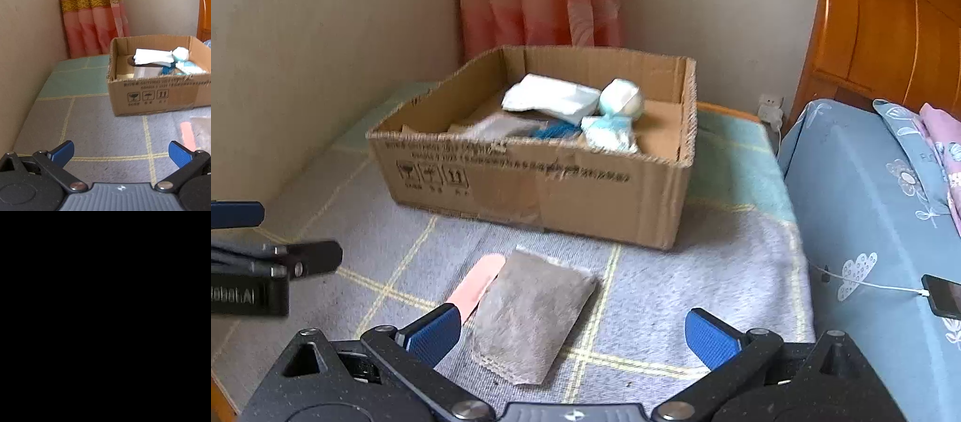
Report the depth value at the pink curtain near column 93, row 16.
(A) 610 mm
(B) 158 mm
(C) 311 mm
A
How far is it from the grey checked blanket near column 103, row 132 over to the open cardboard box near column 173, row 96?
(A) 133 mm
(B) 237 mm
A
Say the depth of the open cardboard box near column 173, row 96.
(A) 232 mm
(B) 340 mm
A
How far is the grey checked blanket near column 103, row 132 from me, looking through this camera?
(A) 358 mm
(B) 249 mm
B
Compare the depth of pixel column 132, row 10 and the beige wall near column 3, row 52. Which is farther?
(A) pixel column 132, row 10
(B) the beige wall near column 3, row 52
A
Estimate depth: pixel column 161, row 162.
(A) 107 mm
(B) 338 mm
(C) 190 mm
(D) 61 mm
C
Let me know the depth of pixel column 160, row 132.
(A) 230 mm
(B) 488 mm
A
